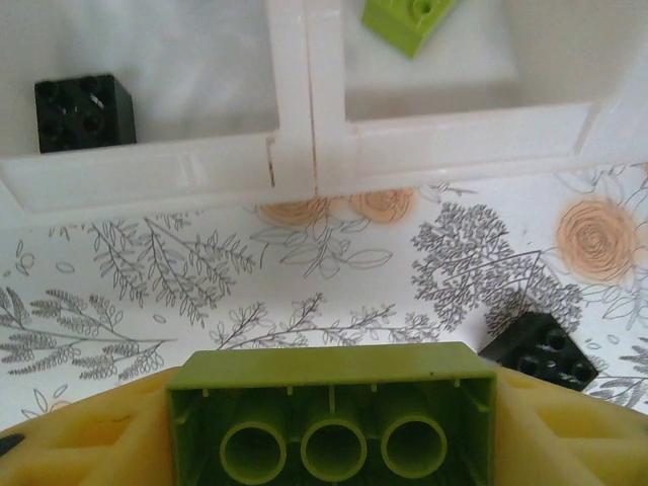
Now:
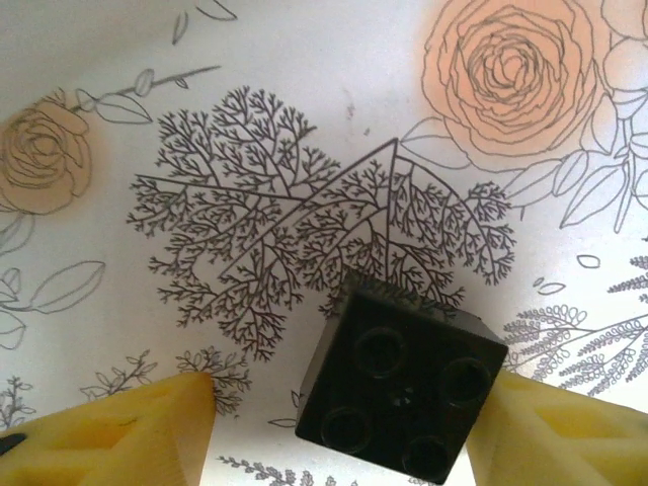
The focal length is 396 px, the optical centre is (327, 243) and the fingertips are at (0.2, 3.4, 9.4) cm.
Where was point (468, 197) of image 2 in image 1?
[565, 288]
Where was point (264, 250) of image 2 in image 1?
[468, 277]
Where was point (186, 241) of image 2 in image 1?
[434, 259]
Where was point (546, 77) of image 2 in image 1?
[608, 250]
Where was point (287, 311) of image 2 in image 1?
[469, 310]
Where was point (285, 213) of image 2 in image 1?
[483, 263]
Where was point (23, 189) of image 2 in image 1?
[370, 208]
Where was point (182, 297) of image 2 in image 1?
[422, 284]
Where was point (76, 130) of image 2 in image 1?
[407, 193]
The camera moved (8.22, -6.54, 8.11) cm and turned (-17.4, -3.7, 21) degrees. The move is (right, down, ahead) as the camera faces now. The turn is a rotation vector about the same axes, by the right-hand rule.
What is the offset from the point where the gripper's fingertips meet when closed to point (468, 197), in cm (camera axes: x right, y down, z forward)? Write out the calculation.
Same point in image 1: (565, 288)
Lens distortion: small
Without the rotation = (565, 288) rotated by (17.4, 3.7, -21) degrees = (591, 66)
Disparity in y = 66 - 197 = -131 px
Pixels from centre = 66 - 243 = -177 px
Depth = (focal length * move down - pixels from centre * move ahead) / disparity = (396 * (-6.54) - (-177) * 8.11) / (-131) = (-2589.84 - (-1435.47)) / (-131) = -1154.37 / (-131) = 8.8 cm
Right of the camera = (x - centre x) * depth / focal length = (468 - 327) * 8.8 / 396 = 3.1 cm
Down from the camera = (y - centre y) * depth / focal length = (197 - 243) * 8.8 / 396 = -1.0 cm
From the fingertips = (right, down, depth) - fingertips = (3.1, -1.0, 8.8) - (0.2, 3.4, 9.4) = (2.9, -4.4, -0.6) cm
Between the fingers? no
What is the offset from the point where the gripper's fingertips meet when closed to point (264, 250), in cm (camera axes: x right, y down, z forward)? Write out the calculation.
Same point in image 1: (468, 277)
Lens distortion: small
Without the rotation = (468, 277) rotated by (17.4, 3.7, -21) degrees = (484, 95)
Disparity in x = 484 - 264 = 220 px
Pixels from centre = 484 - 327 = 157 px
Depth = (focal length * move right - pixels from centre * move ahead) / disparity = (396 * 8.22 - 157 * 8.11) / 220 = (3255.12 - 1273.27) / 220 = 1981.85 / 220 = 9.0 cm
Right of the camera = (x - centre x) * depth / focal length = (264 - 327) * 9.0 / 396 = -1.4 cm
Down from the camera = (y - centre y) * depth / focal length = (250 - 243) * 9.0 / 396 = 0.2 cm
From the fingertips = (right, down, depth) - fingertips = (-1.4, 0.2, 9.0) - (0.2, 3.4, 9.4) = (-1.6, -3.2, -0.4) cm
Between the fingers? no
